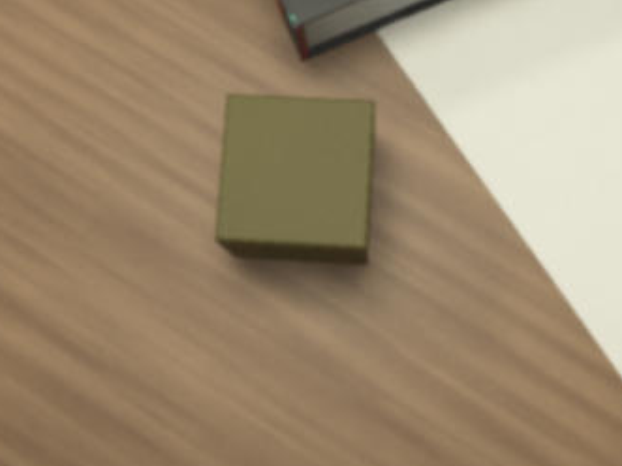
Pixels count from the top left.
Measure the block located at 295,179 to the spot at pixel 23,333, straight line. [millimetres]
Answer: Around 69 mm.
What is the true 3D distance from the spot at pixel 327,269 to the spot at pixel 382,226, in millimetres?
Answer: Around 14 mm.
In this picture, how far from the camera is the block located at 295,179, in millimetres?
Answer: Around 188 mm.
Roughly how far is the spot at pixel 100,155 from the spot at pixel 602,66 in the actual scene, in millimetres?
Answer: Around 105 mm.
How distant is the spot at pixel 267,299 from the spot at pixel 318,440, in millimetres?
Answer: Around 30 mm.
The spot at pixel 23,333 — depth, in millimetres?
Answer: Around 214 mm.
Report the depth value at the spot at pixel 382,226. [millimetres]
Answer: Around 213 mm.
